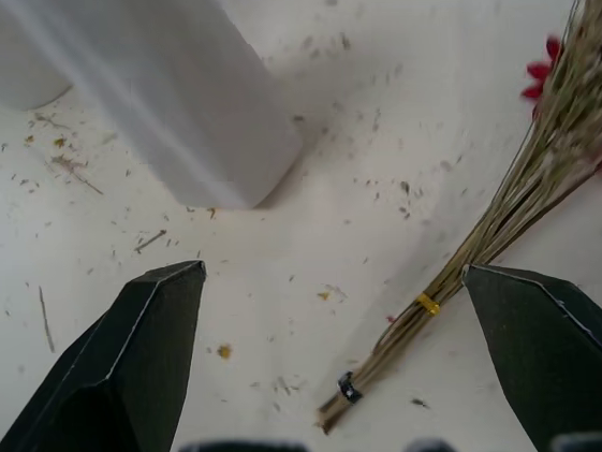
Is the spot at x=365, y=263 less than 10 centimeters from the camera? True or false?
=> false
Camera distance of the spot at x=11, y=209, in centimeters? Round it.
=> 25 centimeters
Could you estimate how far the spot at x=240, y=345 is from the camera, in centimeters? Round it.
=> 20 centimeters
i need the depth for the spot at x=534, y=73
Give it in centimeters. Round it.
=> 22 centimeters
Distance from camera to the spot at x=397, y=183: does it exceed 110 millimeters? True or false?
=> true
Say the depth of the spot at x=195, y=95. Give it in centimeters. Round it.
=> 15 centimeters
